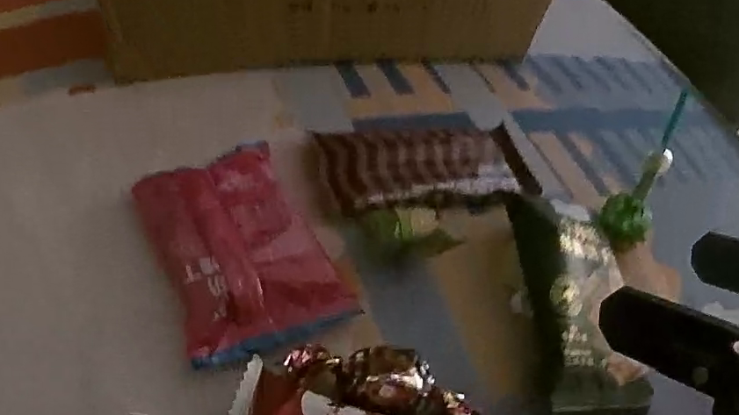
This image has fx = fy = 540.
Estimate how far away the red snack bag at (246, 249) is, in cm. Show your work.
Real size ~ 4.9 cm
Opposite edges: (170, 276), (310, 228)
Apparent size = sqrt((310 - 170)**2 + (276 - 228)**2) = 148 px
Distance from the camera = focal length * real size / apparent size = 540 * 4.9 / 148 = 17.9 cm
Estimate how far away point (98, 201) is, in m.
0.20
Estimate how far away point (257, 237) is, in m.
0.18
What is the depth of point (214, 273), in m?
0.17
